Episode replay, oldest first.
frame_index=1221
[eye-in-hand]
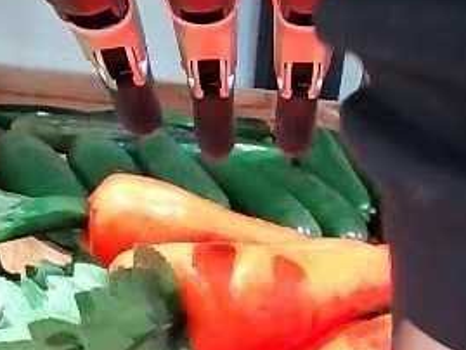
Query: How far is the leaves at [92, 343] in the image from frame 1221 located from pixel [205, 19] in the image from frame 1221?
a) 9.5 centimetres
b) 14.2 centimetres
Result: a
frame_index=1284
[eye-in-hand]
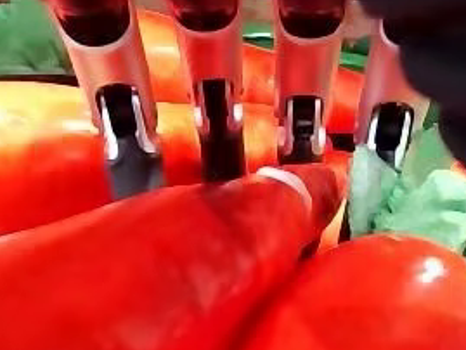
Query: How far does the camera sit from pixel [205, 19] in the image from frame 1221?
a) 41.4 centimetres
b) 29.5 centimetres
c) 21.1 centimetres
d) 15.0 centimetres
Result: d
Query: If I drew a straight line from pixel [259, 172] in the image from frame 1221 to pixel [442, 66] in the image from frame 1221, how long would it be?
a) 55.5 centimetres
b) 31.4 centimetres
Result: b
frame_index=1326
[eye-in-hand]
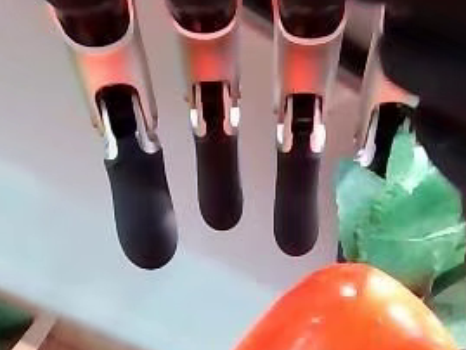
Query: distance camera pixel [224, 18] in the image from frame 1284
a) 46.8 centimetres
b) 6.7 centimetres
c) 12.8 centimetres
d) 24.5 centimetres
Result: c
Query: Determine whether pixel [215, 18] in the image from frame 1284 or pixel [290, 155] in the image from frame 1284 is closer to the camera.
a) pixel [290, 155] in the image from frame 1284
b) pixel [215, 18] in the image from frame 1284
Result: b
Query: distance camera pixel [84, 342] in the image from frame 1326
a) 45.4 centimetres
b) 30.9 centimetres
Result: a
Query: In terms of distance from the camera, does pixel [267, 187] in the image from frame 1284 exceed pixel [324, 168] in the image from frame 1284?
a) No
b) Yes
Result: a
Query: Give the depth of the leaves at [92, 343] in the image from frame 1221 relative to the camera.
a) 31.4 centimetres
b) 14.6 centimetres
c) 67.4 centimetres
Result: b
